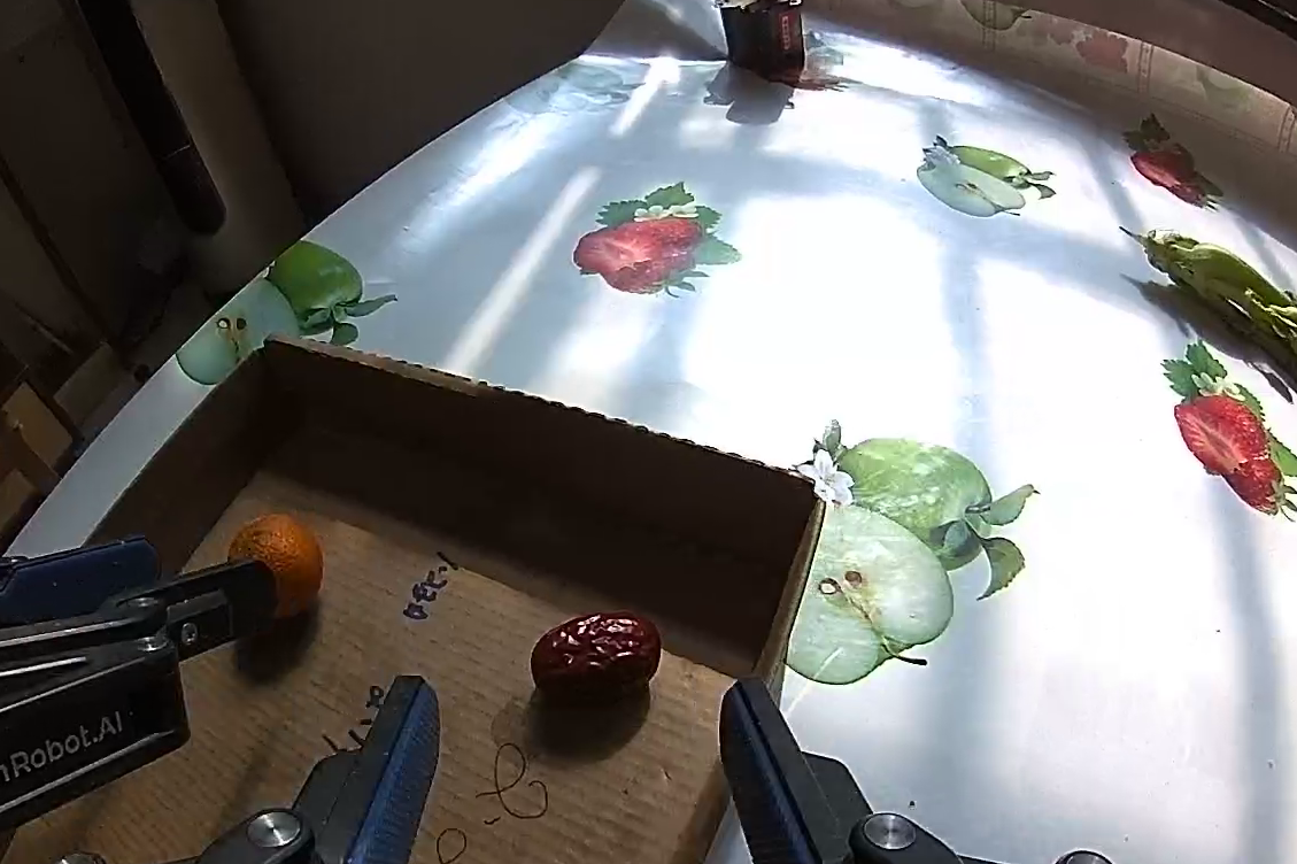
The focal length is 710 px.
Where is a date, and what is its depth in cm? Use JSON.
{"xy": [595, 654], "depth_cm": 16.3}
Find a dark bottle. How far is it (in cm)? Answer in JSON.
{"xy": [763, 16], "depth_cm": 37.1}
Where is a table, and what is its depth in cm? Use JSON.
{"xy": [987, 635], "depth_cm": 16.6}
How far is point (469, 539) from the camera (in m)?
0.21
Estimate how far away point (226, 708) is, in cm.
18.7
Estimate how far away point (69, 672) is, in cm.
9.7
